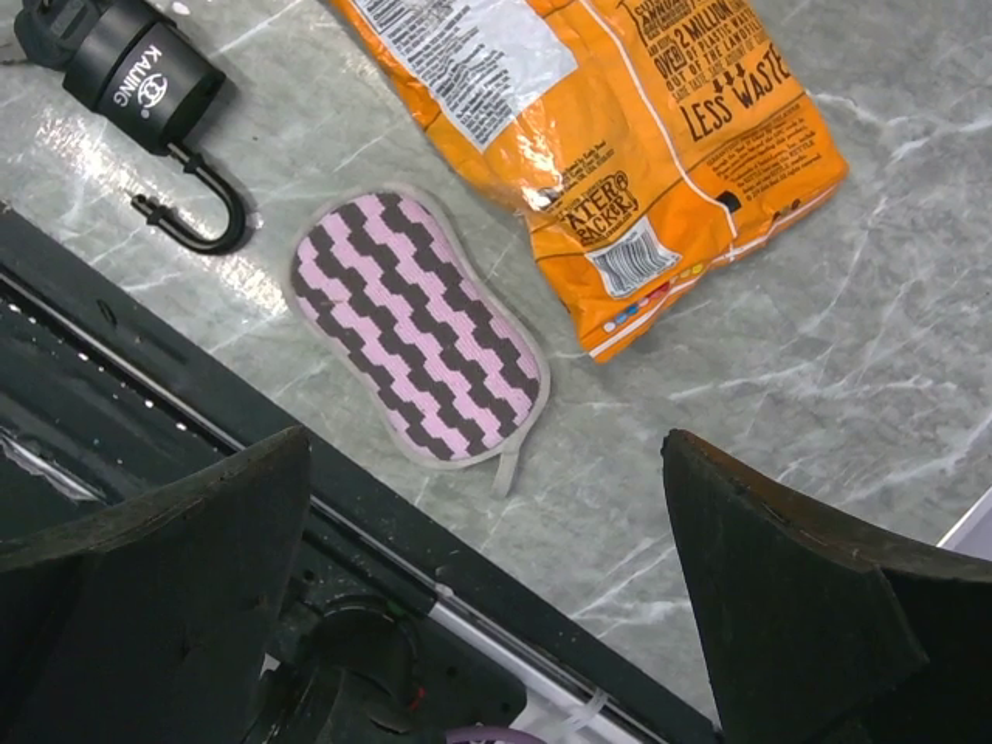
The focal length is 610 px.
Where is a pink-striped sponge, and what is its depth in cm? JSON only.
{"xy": [416, 324], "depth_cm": 31.1}
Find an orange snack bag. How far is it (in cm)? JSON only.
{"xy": [620, 107], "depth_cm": 28.1}
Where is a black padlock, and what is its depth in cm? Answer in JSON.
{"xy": [141, 76], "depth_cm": 27.7}
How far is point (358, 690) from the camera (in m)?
0.250
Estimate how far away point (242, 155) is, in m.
0.311
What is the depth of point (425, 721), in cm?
35.4
